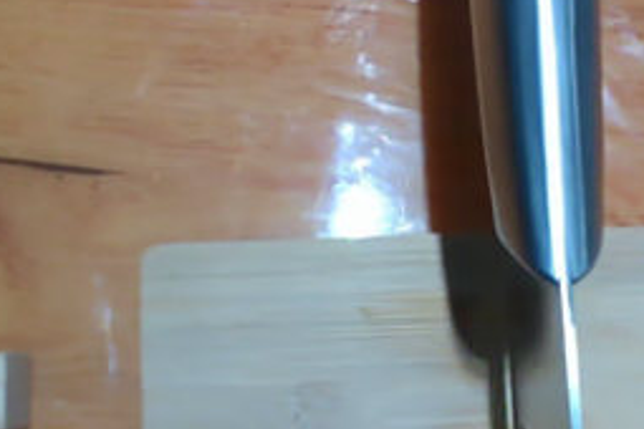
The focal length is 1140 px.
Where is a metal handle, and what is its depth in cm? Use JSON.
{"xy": [539, 185], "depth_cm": 18.1}
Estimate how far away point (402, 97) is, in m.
0.305
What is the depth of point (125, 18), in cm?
30.6
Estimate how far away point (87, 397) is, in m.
0.295
